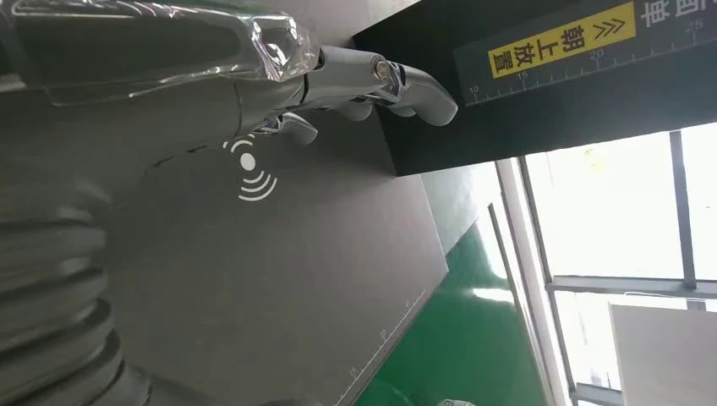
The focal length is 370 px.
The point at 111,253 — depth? 16.7 cm.
